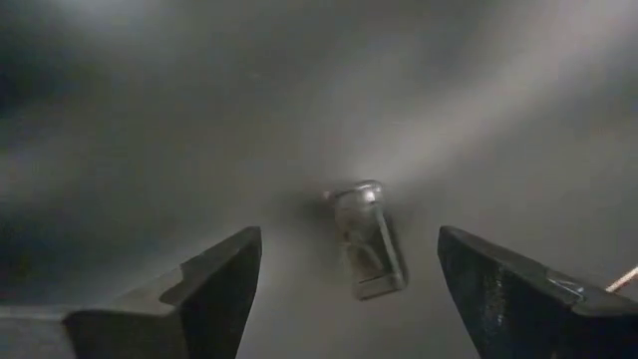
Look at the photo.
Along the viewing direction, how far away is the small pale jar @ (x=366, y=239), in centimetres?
approx. 24.7 centimetres
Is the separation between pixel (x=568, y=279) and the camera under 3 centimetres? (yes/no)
no
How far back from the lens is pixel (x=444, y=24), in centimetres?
approx. 24.8 centimetres
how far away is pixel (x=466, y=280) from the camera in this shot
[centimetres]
approx. 8.9 centimetres
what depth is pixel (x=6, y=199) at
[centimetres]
approx. 24.3 centimetres
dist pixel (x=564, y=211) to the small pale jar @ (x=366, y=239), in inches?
approx. 6.2 inches
